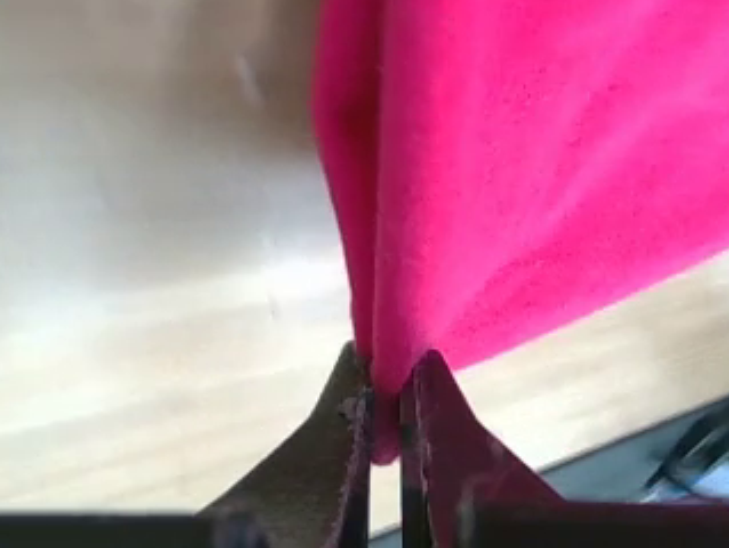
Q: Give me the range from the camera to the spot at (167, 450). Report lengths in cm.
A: Roughly 20.4 cm.
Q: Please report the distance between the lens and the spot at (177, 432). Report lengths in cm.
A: Roughly 19.9 cm.
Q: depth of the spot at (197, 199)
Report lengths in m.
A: Roughly 0.144 m.
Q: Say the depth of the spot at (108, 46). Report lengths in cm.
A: Roughly 11.3 cm.
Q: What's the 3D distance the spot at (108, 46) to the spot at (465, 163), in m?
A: Roughly 0.058 m.
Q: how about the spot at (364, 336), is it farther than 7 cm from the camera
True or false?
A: True.
